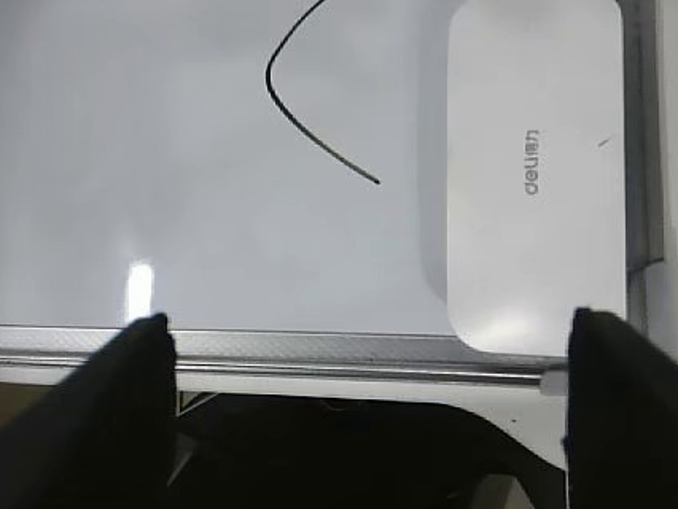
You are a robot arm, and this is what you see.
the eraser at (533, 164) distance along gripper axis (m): 0.147
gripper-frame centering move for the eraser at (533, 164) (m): right 0.060 / down 0.026
